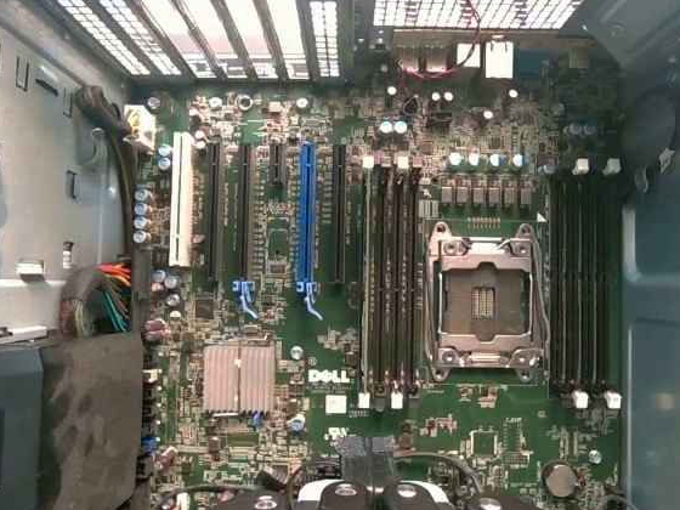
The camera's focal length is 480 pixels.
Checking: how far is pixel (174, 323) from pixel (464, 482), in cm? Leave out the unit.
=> 21
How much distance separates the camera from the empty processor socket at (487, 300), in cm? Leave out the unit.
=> 31
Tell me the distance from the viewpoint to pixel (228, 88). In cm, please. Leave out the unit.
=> 33
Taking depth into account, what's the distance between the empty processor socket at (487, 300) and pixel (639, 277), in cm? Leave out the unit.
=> 10
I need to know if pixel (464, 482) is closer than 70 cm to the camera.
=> yep
